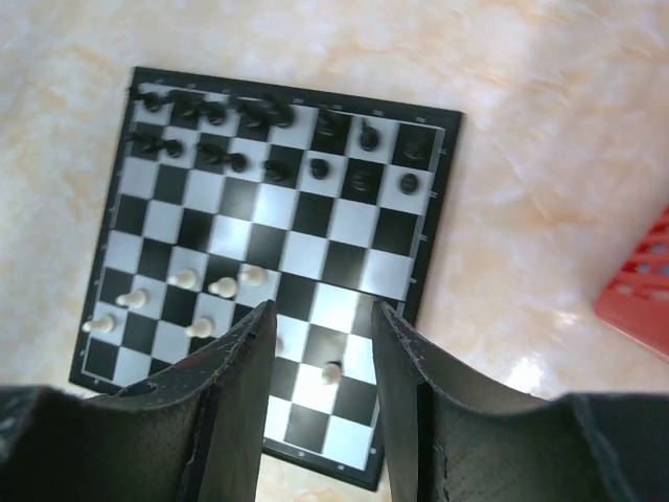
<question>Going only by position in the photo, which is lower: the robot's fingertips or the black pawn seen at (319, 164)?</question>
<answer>the robot's fingertips</answer>
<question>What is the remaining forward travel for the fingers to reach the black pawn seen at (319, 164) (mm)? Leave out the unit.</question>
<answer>165</answer>
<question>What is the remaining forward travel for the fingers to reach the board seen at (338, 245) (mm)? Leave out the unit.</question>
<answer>123</answer>
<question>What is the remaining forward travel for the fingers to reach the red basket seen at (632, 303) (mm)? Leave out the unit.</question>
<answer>38</answer>
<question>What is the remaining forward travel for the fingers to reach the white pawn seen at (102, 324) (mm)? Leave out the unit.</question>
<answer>96</answer>
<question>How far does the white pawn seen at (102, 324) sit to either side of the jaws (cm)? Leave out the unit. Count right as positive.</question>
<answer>-19.2</answer>
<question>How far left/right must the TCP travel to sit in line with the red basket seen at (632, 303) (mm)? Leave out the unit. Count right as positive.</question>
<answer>163</answer>
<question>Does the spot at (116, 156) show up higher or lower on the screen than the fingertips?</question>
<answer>higher</answer>
